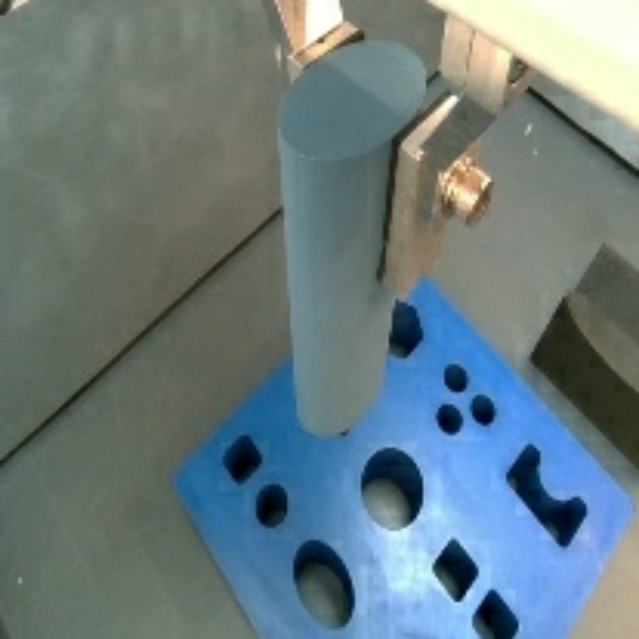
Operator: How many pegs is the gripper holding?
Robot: Just one
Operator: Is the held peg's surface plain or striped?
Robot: Plain
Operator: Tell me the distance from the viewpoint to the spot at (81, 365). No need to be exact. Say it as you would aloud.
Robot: Forty-two centimetres.
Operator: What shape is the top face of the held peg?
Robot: Oval
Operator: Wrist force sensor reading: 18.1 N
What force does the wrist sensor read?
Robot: 18.1 N
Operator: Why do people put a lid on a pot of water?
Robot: A lid traps heat so the water boils faster.
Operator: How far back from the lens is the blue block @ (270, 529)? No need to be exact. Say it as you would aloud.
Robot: Thirty-two centimetres.
